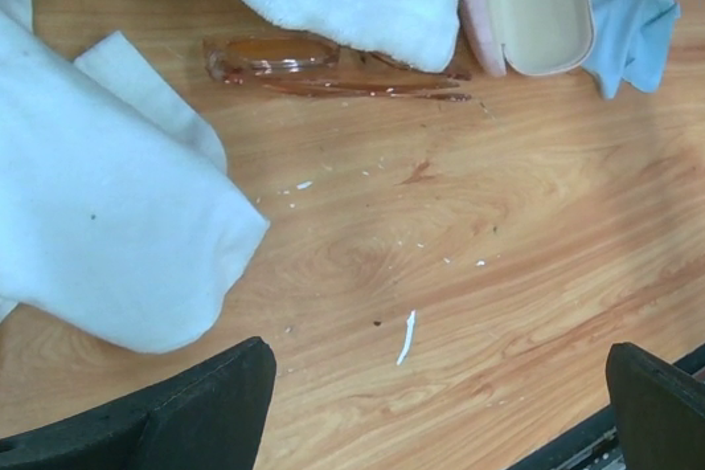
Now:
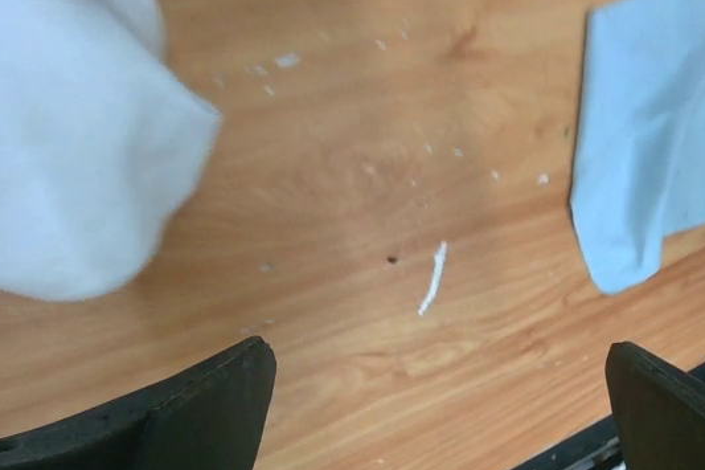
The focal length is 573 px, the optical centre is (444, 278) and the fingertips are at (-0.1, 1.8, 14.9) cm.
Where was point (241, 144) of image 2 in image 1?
[273, 242]
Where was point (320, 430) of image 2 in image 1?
[327, 457]
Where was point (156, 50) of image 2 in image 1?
[230, 180]
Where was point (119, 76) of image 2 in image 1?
[212, 196]
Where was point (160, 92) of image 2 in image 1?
[237, 206]
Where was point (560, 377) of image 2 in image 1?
[504, 414]
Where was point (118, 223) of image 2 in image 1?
[203, 294]
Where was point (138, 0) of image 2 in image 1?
[216, 148]
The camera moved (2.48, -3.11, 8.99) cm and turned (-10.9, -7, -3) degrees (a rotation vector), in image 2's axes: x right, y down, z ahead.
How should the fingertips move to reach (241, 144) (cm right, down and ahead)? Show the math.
Match in image 1: (273, 242)
Lens distortion: small
Without the rotation = (273, 242) rotated by (10.9, 7, 3) degrees = (348, 125)
Disparity in x = 348 - 241 = 107 px
Pixels from centre = 348 - 444 = -96 px
Depth = (focal length · move right - pixels from centre · move ahead) / disparity = (573 · 2.48 - (-96) · 8.99) / 107 = (1421.04 - (-863.04)) / 107 = 2284.08 / 107 = 21.3 cm
Right of the camera = (x - centre x) · depth / focal length = (241 - 444) · 21.3 / 573 = -7.5 cm
Down from the camera = (y - centre y) · depth / focal length = (144 - 278) · 21.3 / 573 = -5.0 cm
From the fingertips = (right, down, depth) - fingertips = (-7.5, -5.0, 21.3) - (-0.1, 1.8, 14.9) = (-7.4, -6.8, 6.4) cm
Would closing now pinch that exact spot? no
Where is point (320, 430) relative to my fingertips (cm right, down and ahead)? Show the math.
Match in image 1: (327, 457)
Lens distortion: small
Without the rotation = (327, 457) rotated by (10.9, 7, 3) degrees = (396, 336)
Disparity in y = 336 - 430 = -94 px
Pixels from centre = 336 - 278 = 58 px
Depth = (focal length · move down - pixels from centre · move ahead) / disparity = (573 · (-3.11) - 58 · 8.99) / (-94) = (-1782.03 - 521.42) / (-94) = -2303.45 / (-94) = 24.5 cm
Right of the camera = (x - centre x) · depth / focal length = (320 - 444) · 24.5 / 573 = -5.3 cm
Down from the camera = (y - centre y) · depth / focal length = (430 - 278) · 24.5 / 573 = 6.5 cm
From the fingertips = (right, down, depth) - fingertips = (-5.3, 6.5, 24.5) - (-0.1, 1.8, 14.9) = (-5.2, 4.7, 9.6) cm
Would closing now pinch that exact spot? no
